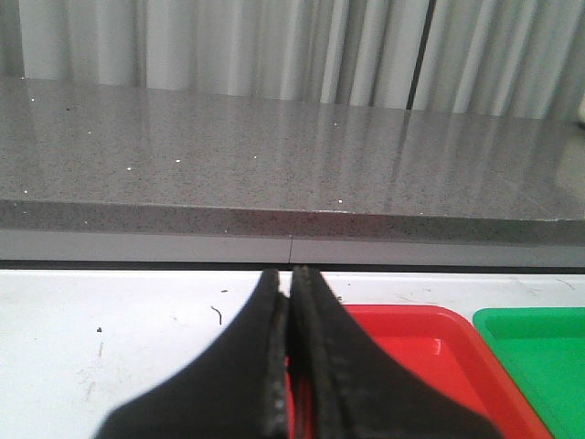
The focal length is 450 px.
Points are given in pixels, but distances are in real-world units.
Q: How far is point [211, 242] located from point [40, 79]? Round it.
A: About 31 inches apart.
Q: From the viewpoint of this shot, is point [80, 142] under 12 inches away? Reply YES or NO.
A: NO
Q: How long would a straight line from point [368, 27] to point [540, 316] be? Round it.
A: roughly 33 inches
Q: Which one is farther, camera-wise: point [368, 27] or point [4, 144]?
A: Point [368, 27] is the more distant one.
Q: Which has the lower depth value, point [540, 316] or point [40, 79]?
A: Point [540, 316].
